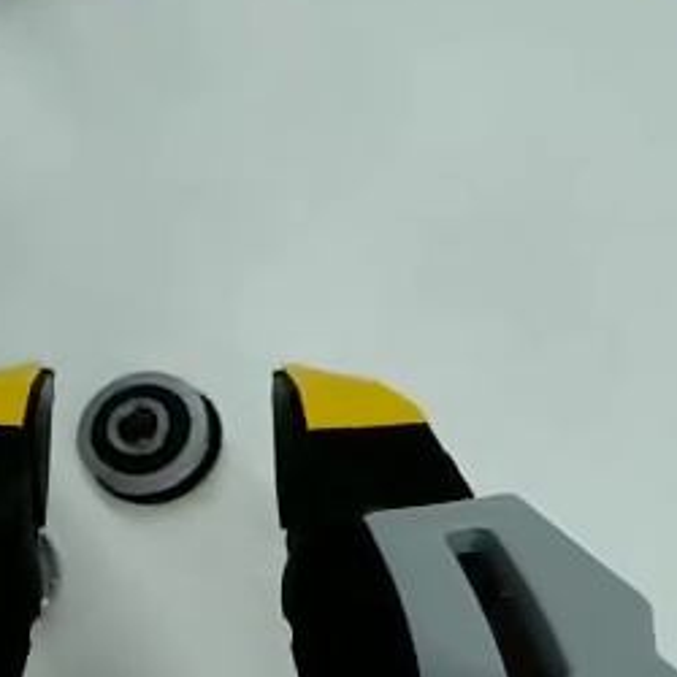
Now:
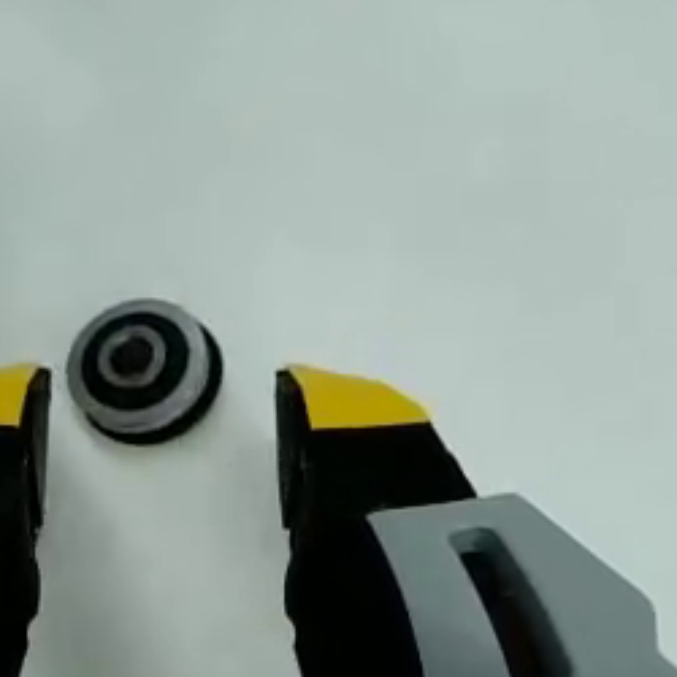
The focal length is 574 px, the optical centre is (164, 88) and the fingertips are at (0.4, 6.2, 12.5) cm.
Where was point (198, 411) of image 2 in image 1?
[200, 473]
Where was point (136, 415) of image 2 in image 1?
[144, 479]
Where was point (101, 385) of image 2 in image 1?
[110, 452]
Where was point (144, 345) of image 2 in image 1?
[149, 415]
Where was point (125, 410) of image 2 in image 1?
[133, 474]
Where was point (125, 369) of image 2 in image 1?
[132, 436]
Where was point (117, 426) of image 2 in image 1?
[126, 488]
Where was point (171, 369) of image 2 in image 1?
[175, 437]
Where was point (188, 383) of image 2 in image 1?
[191, 449]
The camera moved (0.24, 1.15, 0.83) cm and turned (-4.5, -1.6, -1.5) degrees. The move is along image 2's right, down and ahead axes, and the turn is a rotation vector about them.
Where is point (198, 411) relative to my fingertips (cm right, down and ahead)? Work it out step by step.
Match in image 1: (200, 473)
Lens distortion: too large to triangulate
Estimated depth: about 13.6 cm
Right of the camera: about 0.9 cm
Down from the camera: about 8.6 cm
From the fingertips = (right, down, depth) - fingertips = (0.9, 8.6, 13.6) - (0.4, 6.2, 12.5) = (0.5, 2.4, 1.1) cm
Would the fingertips close on that exact spot? no
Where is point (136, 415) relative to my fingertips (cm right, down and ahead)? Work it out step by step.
Match in image 1: (144, 479)
Lens distortion: too large to triangulate
Estimated depth: about 13.2 cm
Right of the camera: about -0.7 cm
Down from the camera: about 8.5 cm
From the fingertips = (right, down, depth) - fingertips = (-0.7, 8.5, 13.2) - (0.4, 6.2, 12.5) = (-1.1, 2.3, 0.7) cm
Would the fingertips close on that exact spot? no
